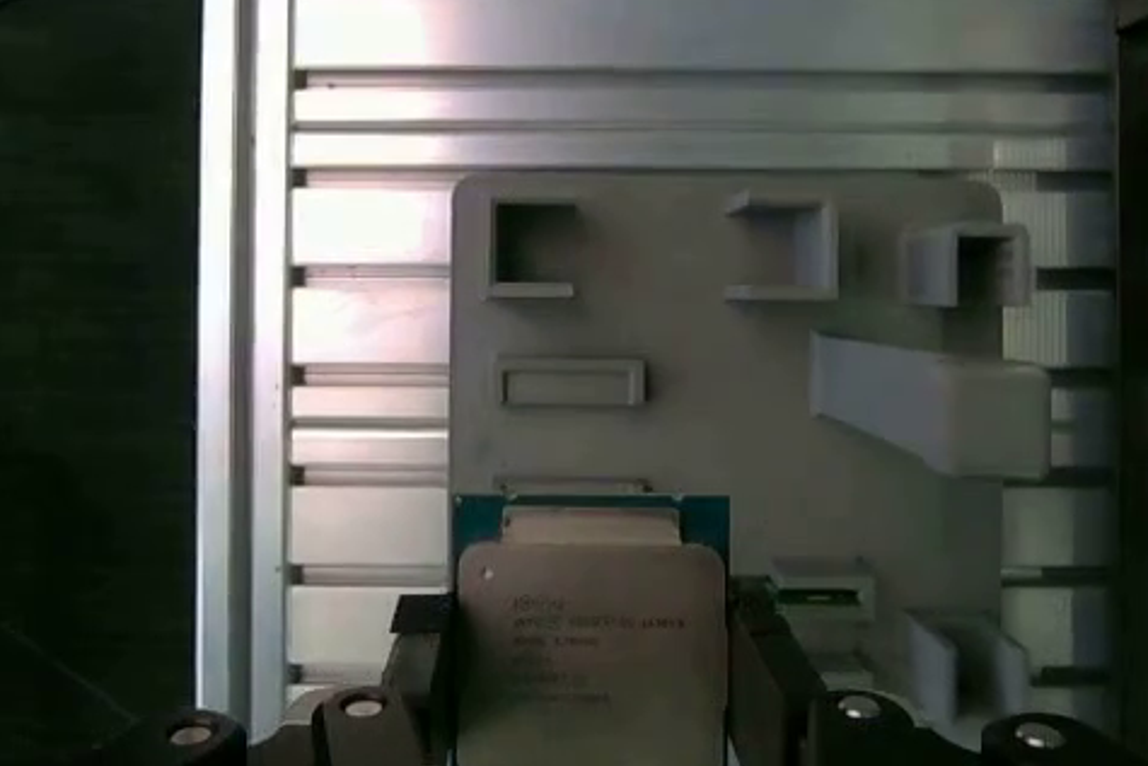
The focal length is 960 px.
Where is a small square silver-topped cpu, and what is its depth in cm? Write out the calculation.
Location: (593, 643)
Edges: (462, 677), (726, 677)
Size in pixels = 726 - 462 = 264 px
Real size ~ 4.1 cm
Depth = focal length * real size / size in pixels = 960 * 4.1 / 264 = 14.9 cm
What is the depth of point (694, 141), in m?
0.386
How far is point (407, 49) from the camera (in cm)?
38.9
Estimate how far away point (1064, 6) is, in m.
0.386
